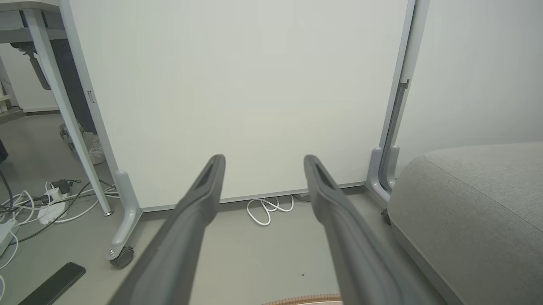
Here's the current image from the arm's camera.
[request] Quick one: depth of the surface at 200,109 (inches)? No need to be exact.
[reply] 26 in
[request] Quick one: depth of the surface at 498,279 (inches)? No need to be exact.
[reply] 13 in
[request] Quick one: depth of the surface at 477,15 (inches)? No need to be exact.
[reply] 26 in
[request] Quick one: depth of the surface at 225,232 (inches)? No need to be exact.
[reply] 30 in
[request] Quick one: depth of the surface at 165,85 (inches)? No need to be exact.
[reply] 24 in
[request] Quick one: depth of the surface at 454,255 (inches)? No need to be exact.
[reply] 17 in
